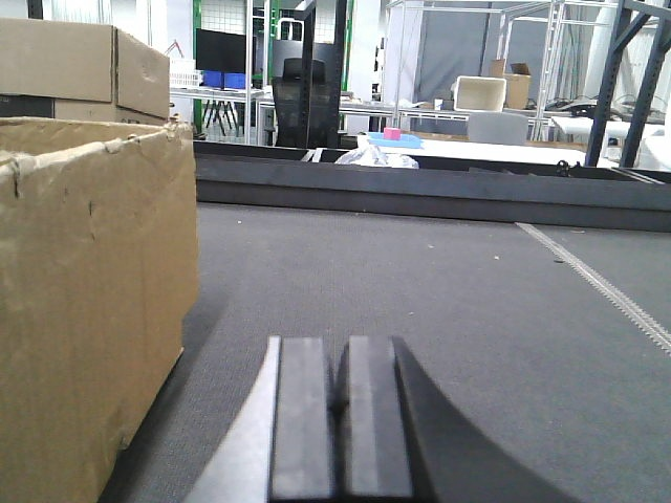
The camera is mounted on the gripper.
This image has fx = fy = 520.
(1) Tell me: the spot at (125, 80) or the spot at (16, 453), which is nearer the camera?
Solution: Of the two, the spot at (125, 80) and the spot at (16, 453), the one nearest the camera is the spot at (16, 453).
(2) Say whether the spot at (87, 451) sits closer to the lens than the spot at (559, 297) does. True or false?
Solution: True
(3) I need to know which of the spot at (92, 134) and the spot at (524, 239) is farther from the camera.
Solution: In this photo, of the spot at (92, 134) and the spot at (524, 239), the more distant one is the spot at (524, 239).
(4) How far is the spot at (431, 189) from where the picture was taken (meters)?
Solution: From where the picture was taken, the spot at (431, 189) is about 0.951 meters away.
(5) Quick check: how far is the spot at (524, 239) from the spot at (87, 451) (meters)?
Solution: The segment joining the spot at (524, 239) and the spot at (87, 451) has a length of 0.740 meters.
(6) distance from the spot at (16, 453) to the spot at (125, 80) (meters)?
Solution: The straight-line distance between the spot at (16, 453) and the spot at (125, 80) is 0.904 meters.
